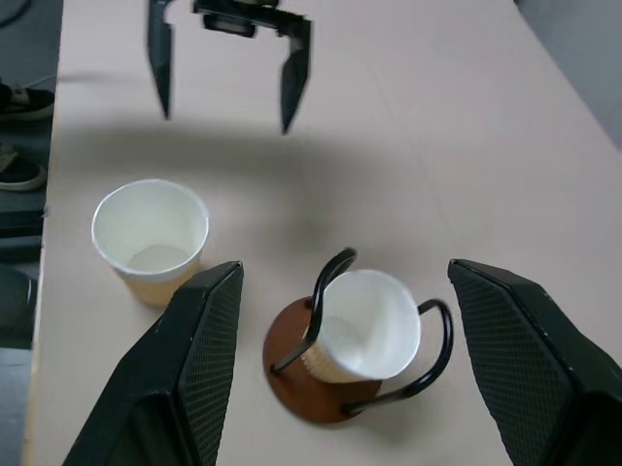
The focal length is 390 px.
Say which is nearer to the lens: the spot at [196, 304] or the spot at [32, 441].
spot at [196, 304]
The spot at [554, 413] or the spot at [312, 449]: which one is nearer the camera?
spot at [554, 413]
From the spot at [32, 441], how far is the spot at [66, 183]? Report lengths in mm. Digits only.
202
